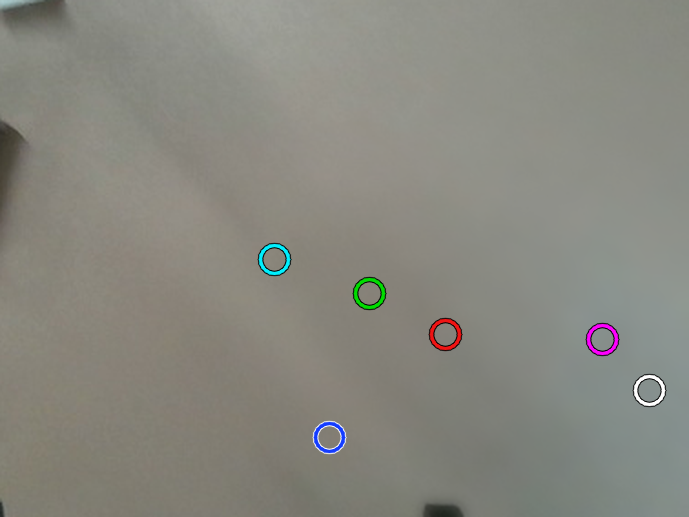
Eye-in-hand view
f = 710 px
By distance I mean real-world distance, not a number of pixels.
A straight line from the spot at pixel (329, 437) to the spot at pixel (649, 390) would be 0.127 m long.
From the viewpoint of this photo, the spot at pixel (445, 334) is 0.285 m away.
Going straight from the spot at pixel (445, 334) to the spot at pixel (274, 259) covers 0.074 m.
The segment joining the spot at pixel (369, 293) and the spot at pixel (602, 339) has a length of 0.091 m.
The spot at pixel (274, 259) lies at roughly 0.278 m from the camera.
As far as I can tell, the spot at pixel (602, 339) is 0.286 m from the camera.
